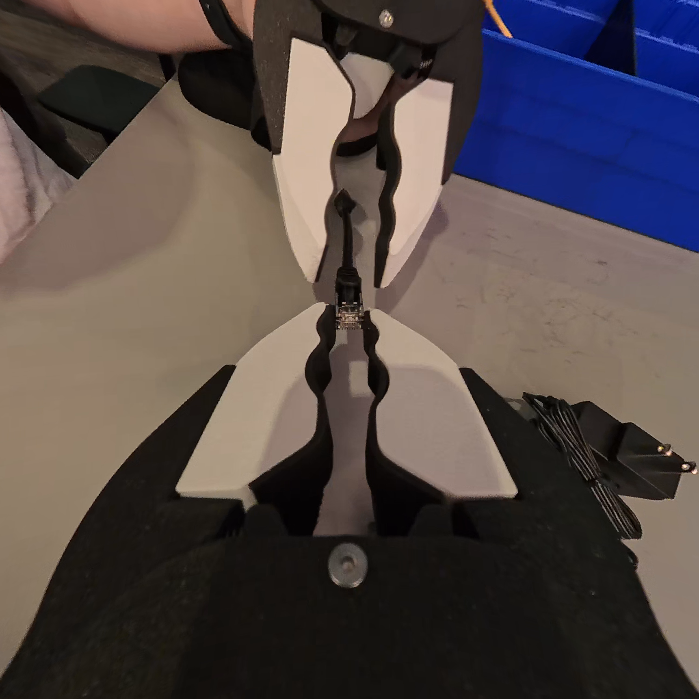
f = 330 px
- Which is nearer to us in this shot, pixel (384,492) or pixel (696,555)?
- pixel (384,492)
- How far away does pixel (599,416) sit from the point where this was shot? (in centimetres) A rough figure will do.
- Close to 18 centimetres.
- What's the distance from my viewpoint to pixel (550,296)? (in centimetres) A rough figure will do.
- About 25 centimetres.
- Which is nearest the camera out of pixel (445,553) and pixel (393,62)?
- Looks like pixel (445,553).
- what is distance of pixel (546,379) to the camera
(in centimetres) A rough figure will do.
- I'd estimate 23 centimetres.
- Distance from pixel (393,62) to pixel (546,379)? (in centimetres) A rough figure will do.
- That's roughly 21 centimetres.
